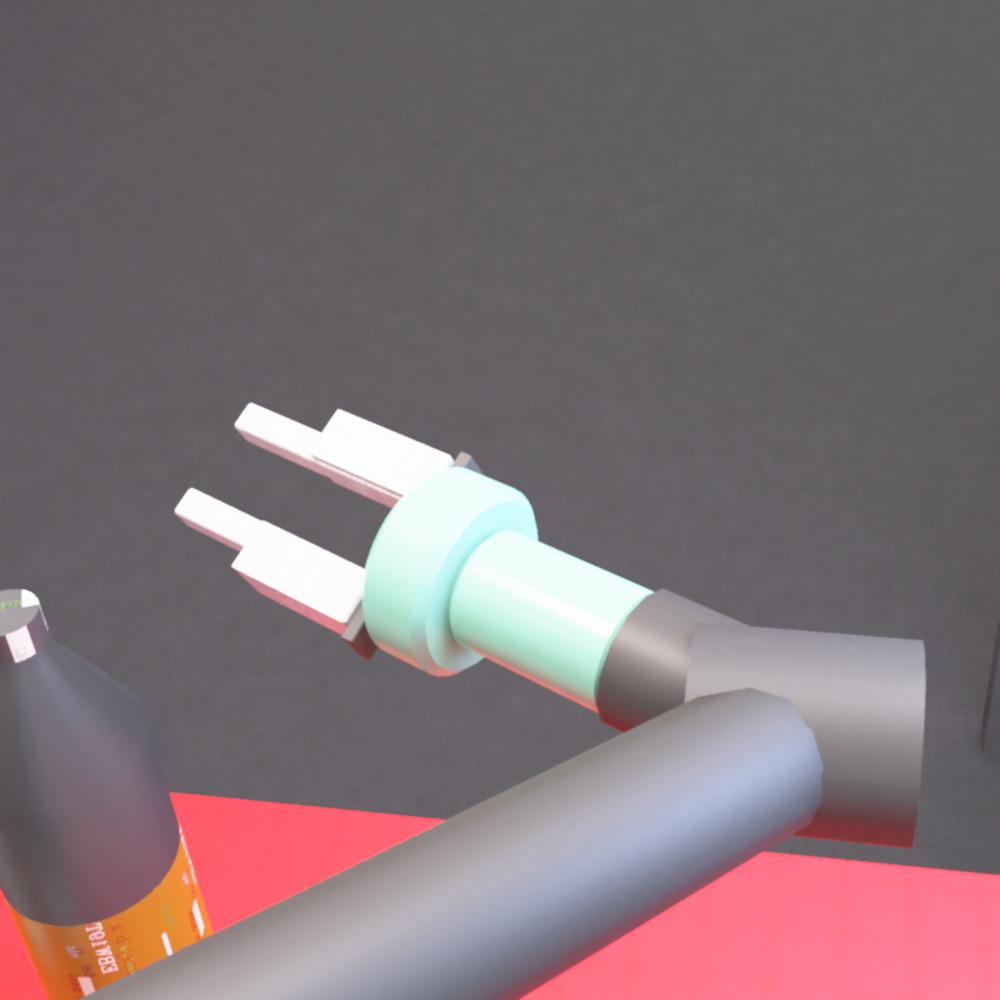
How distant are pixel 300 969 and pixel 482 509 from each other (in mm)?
246

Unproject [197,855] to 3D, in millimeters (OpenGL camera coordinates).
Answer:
(-184, -216, -951)

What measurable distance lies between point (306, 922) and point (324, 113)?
3652mm

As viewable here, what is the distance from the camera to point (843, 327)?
293.4 centimetres

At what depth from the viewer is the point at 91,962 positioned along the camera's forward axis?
741 mm

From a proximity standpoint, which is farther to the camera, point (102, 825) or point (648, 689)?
point (102, 825)

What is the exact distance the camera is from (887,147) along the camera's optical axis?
11.501 feet

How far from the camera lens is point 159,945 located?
0.76 metres

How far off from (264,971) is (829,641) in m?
0.24

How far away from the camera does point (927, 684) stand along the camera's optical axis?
7.192 ft

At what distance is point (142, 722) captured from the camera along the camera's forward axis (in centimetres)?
71.2

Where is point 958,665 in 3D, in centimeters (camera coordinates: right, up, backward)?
(65.0, -23.5, -221.7)

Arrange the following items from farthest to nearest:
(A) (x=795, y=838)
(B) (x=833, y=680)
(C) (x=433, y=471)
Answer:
(A) (x=795, y=838)
(C) (x=433, y=471)
(B) (x=833, y=680)

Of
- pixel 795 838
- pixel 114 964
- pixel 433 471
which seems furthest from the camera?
pixel 795 838

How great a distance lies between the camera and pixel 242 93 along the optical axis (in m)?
4.02

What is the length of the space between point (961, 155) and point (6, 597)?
10.306 feet

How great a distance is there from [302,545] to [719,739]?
0.22 m

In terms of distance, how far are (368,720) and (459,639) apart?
1.63 meters

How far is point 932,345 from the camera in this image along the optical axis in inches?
112.74

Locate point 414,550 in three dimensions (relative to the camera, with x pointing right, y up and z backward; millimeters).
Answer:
(-33, -20, -605)

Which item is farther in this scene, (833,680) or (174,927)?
(174,927)

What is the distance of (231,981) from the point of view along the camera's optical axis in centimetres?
39.4
